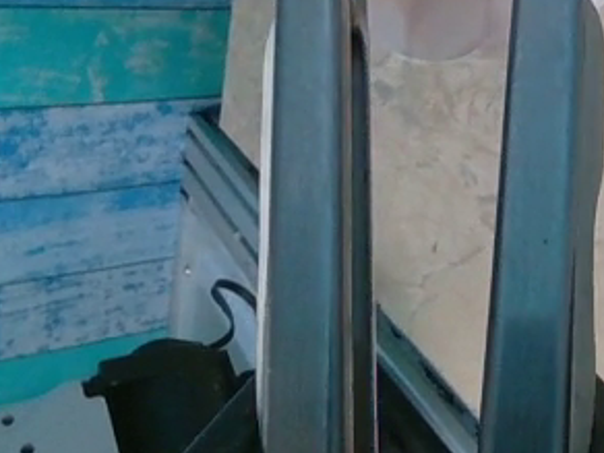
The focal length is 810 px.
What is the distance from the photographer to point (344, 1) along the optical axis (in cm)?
8.3

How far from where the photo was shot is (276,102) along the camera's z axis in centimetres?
8.3

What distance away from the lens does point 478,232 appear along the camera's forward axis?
1.224ft

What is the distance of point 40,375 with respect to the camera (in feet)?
2.585

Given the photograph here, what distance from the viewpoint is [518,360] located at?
7.4 cm

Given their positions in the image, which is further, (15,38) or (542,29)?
(15,38)

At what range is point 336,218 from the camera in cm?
7.9

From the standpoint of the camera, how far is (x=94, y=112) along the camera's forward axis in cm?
67.5

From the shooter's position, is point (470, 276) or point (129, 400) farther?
point (129, 400)

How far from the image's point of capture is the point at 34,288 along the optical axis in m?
0.738

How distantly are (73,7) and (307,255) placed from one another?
0.592m

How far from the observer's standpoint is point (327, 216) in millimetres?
79

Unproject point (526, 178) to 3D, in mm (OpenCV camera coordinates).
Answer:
(21, -4, 75)

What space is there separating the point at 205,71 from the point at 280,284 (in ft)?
2.095

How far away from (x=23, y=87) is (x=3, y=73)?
0.062ft

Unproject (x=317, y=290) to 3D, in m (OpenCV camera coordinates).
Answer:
(0.002, 0.006, 0.078)

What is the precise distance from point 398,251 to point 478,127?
0.325 ft

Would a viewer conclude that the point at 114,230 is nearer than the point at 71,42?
No

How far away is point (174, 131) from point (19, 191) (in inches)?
5.16

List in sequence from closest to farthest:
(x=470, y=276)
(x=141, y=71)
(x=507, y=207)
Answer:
(x=507, y=207) < (x=470, y=276) < (x=141, y=71)

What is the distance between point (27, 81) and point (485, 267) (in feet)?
1.359

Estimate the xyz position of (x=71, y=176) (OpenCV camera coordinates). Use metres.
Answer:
(-0.188, -0.043, 0.697)

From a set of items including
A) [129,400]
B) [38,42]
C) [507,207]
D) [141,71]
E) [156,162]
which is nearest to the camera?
[507,207]
